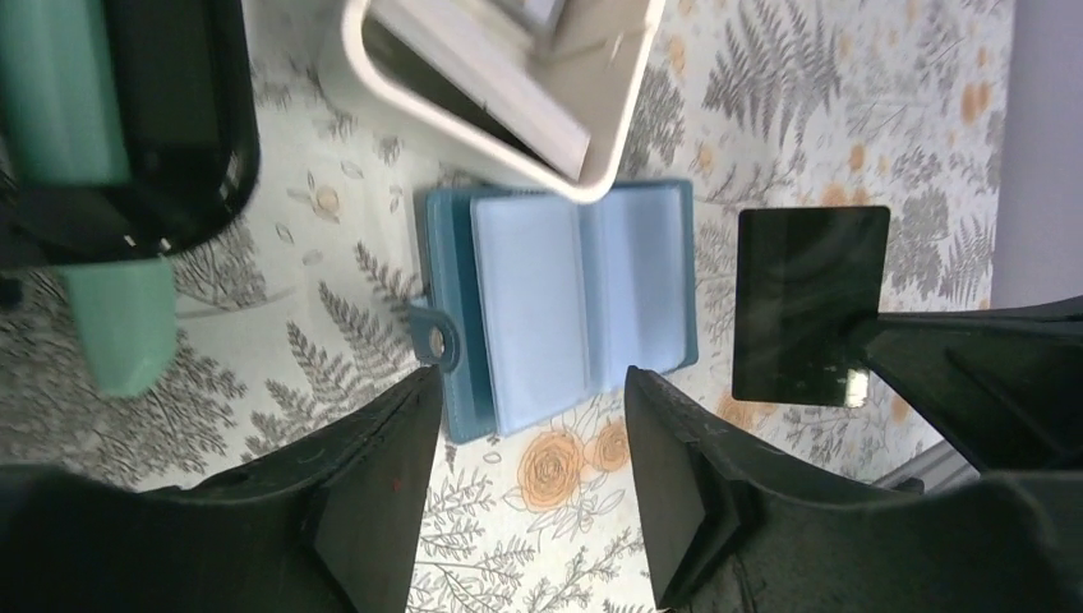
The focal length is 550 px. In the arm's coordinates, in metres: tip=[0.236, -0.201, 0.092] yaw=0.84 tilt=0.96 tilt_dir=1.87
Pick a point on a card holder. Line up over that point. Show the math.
Card holder: pixel (558, 303)
Going straight down, the gripper lands at: (426, 348)
Offset right in the picture ≈ 0.065 m
Offset up in the picture ≈ 0.014 m
Picture right, in the arm's axes = (cos(yaw), sin(yaw)) = (cos(0.84), sin(0.84)) = (0.667, 0.745)
Picture up, in the arm's axes = (-sin(yaw), cos(yaw)) = (-0.745, 0.667)
Move = offset right × picture right + offset up × picture up = 0.065 × (0.667, 0.745) + 0.014 × (-0.745, 0.667) = (0.033, 0.058) m
New position = tip + move = (0.236, -0.201) + (0.033, 0.058) = (0.269, -0.143) m
Distance to move = √(0.033² + 0.058²) = 0.067 m
Lined up before moving (within 0.02 m)? 0.067 ≥ 0.02, so no
